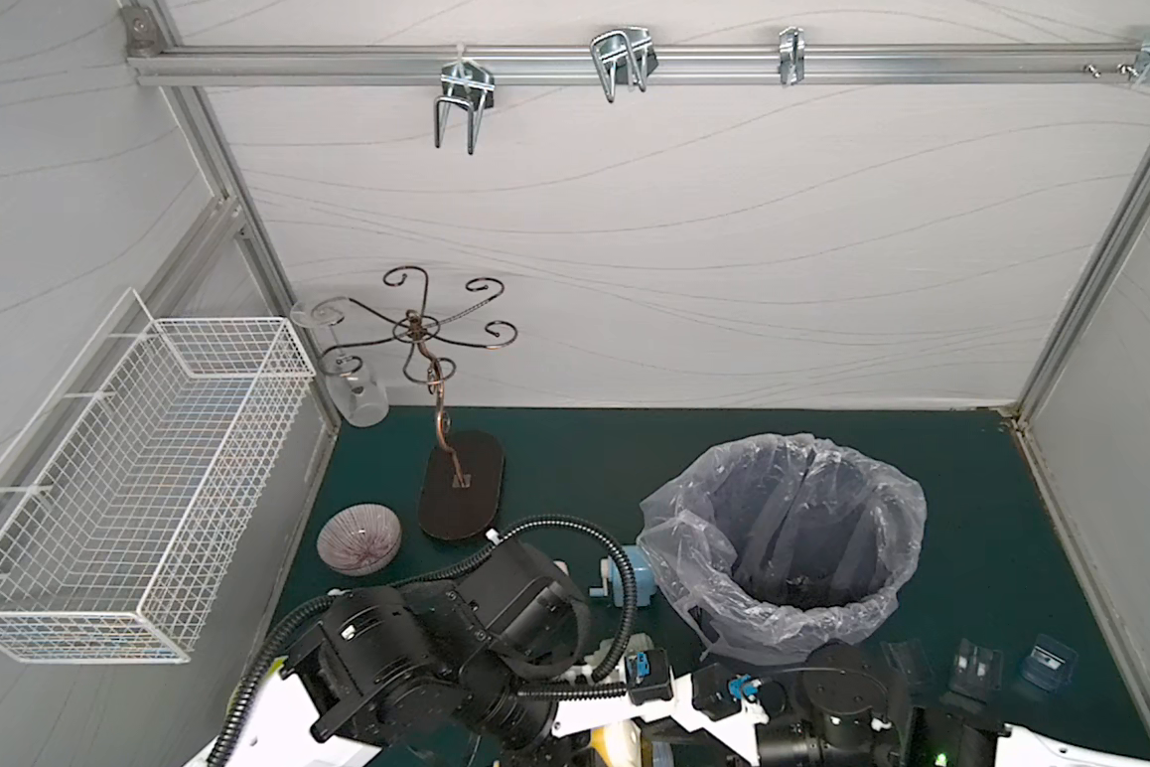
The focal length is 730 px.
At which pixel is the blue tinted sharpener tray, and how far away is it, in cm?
(1049, 657), 94.9 cm
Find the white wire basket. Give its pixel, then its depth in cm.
(112, 530), 69.7 cm
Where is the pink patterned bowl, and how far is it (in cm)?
(357, 538), 104.7 cm
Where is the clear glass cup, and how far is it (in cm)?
(351, 386), 98.7 cm
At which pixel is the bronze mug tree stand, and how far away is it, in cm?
(464, 473), 111.3 cm
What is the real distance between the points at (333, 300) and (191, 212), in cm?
20.5
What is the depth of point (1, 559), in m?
0.59
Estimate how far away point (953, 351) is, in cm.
117.4
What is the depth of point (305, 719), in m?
0.40
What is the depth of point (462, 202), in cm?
97.4
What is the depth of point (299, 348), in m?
0.80
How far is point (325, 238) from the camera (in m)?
1.01
